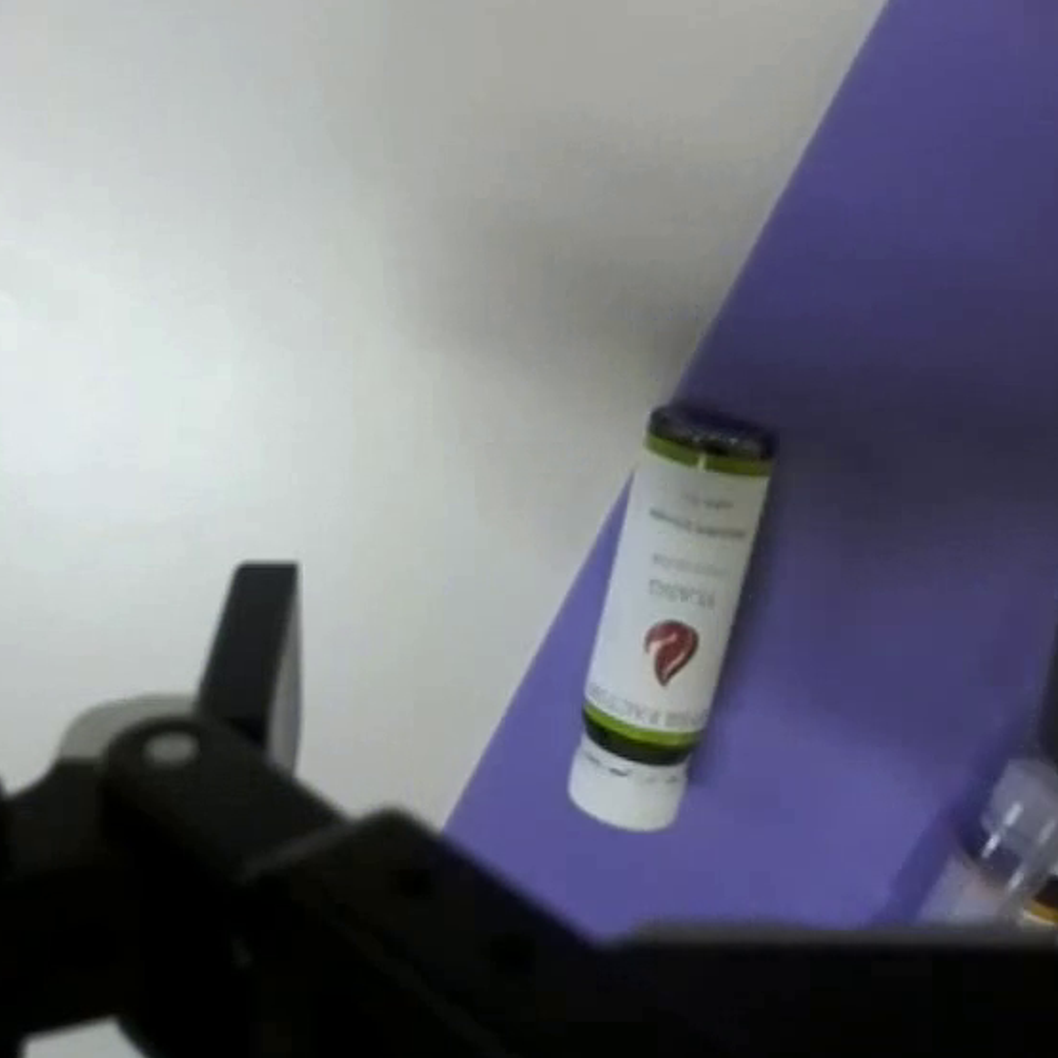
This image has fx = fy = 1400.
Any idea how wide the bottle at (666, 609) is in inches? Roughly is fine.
1 in
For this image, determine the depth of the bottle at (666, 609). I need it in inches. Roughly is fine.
10 in
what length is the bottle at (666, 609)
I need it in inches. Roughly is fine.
3 in
